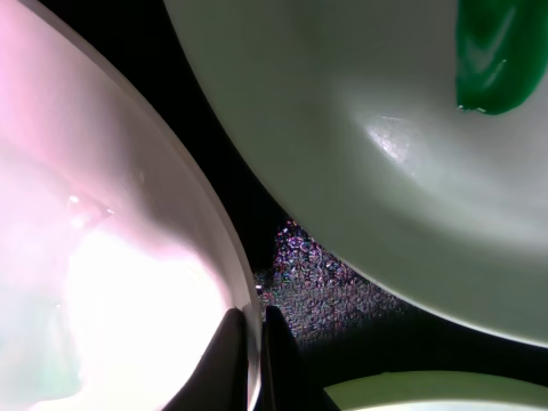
1. Who's closer to the camera, the spot at pixel (73,193) or the spot at pixel (440,336)? Format: JSON
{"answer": "spot at pixel (73,193)"}
2. Who's closer to the camera, the spot at pixel (344,363) or the spot at pixel (272,120)? Format: JSON
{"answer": "spot at pixel (272,120)"}
3. how far away is the spot at pixel (230,325) from the camera in this shot
(Unit: m) Format: JSON
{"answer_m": 0.084}
